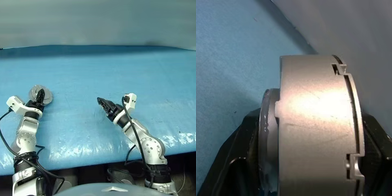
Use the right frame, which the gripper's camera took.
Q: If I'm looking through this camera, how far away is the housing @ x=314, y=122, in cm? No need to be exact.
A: 6cm or so.
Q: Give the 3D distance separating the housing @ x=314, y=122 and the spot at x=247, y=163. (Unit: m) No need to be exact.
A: Estimated: 0.03m.
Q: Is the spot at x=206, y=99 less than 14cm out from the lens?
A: yes
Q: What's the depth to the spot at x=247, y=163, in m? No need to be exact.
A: The spot at x=247, y=163 sits about 0.06m away.
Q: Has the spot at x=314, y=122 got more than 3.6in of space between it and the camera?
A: no
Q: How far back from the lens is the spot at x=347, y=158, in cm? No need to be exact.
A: About 6cm.
